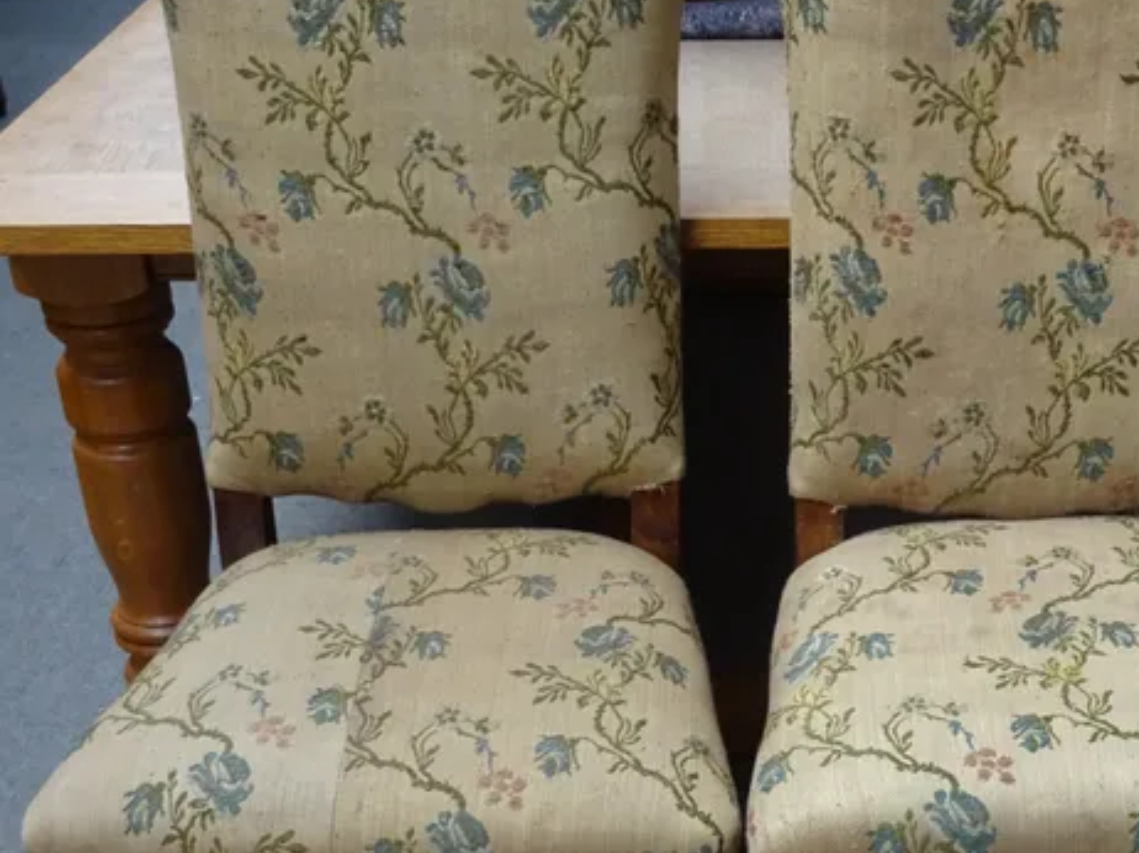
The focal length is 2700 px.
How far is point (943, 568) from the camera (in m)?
2.194
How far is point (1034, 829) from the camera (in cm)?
195.8
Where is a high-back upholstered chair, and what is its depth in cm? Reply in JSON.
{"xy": [408, 324], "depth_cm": 221.1}
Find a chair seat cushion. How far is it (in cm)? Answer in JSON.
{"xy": [1081, 750], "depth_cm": 198.0}
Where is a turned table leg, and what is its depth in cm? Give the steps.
Location: (129, 435)
Edge pixels: (89, 257), (163, 642)
Apparent size = sqrt((163 - 89)**2 + (642 - 257)**2) = 392 px
Real size ~ 36.1 cm
Distance from the camera = focal length * real size / apparent size = 2700 * 36.1 / 392 = 248.6 cm
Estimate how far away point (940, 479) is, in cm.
226.5
